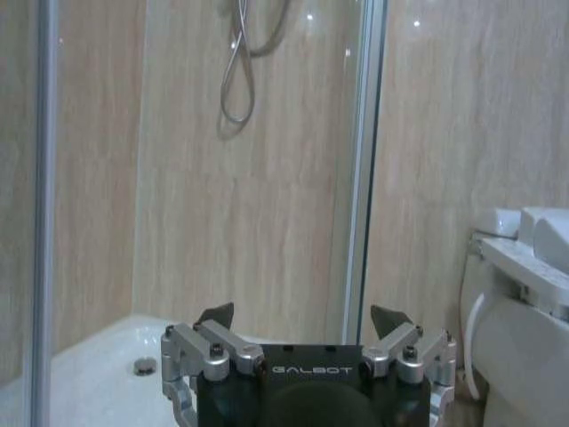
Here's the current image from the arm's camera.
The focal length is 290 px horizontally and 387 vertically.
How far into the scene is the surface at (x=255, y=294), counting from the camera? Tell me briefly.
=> Roughly 100.7 centimeters.
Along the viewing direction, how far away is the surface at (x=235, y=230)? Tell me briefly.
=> About 102.0 centimeters.
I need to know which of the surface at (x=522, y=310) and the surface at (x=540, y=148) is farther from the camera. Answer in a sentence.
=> The surface at (x=540, y=148) is the farther one.
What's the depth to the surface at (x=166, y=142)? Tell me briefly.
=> Approximately 105.1 centimeters.
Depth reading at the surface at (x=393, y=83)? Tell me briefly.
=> Depth: 98.6 centimeters.
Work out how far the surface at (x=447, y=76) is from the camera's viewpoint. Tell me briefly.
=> 96.7 centimeters, roughly.
